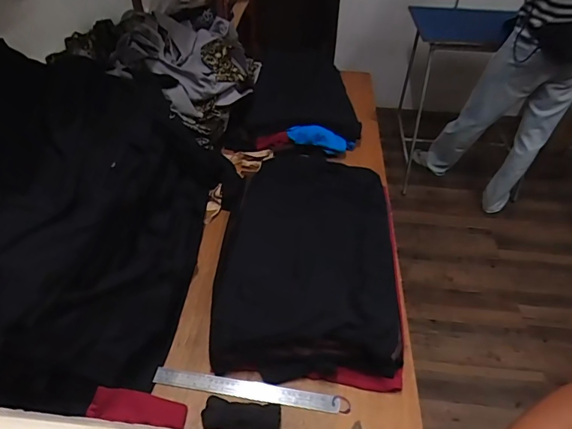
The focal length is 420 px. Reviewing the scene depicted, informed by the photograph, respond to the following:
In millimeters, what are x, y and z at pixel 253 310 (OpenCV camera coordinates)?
(-57, 170, 743)

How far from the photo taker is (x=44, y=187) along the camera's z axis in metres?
0.646

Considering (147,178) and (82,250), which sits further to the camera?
(147,178)

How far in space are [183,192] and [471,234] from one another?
5.498 feet

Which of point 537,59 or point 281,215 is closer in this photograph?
point 281,215

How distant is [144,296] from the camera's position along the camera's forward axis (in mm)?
700

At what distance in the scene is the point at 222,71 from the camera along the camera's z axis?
47.61 inches

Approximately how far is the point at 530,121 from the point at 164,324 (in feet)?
6.647

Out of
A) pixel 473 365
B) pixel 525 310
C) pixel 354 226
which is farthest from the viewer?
pixel 525 310

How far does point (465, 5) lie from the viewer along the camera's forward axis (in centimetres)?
242.7

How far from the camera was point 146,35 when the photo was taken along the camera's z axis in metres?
1.171

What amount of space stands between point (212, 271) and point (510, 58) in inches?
64.57

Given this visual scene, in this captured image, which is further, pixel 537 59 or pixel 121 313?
pixel 537 59

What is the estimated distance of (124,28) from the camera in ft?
3.845

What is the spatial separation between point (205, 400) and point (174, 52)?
946 mm

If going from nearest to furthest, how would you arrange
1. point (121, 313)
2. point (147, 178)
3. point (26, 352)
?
point (26, 352) < point (121, 313) < point (147, 178)

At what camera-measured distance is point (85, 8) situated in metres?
1.412

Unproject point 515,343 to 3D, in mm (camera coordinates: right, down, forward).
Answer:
(926, 519, 1701)

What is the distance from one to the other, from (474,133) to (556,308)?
91.4cm

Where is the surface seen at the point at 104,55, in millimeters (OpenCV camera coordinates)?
(-517, -452, 1202)

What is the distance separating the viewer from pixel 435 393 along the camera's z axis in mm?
1545

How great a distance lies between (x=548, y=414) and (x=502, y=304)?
1.656m

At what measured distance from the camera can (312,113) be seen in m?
1.199
